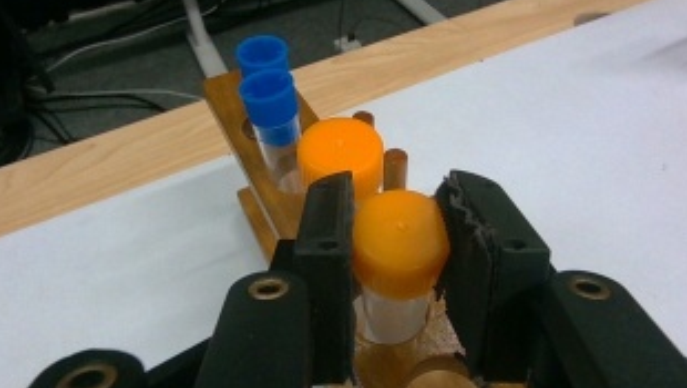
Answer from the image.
Query: Could you estimate how far the spot at pixel x=98, y=205 is from the camera? (Unit: inches)
Result: Maybe 11.4 in.
Query: Could you estimate how far the spot at pixel x=541, y=65 is from the camera? (Unit: inches)
Result: Maybe 14.0 in.
Query: Could you estimate how far the spot at pixel x=116, y=78 is from the camera? (Unit: inches)
Result: Maybe 61.2 in.
Query: Could you estimate how far the spot at pixel x=107, y=3 is from the camera? (Unit: inches)
Result: Maybe 73.4 in.
Query: Could you estimate how far the spot at pixel x=597, y=83 is from the camera? (Unit: inches)
Result: Maybe 13.2 in.
Query: Could you estimate how far the spot at pixel x=275, y=151 is from the camera? (Unit: inches)
Result: Maybe 5.9 in.
Query: Checking: how far is the spot at pixel x=216, y=333 from my camera right now? (Unit: inches)
Result: The camera is 2.4 in from the spot at pixel x=216, y=333.
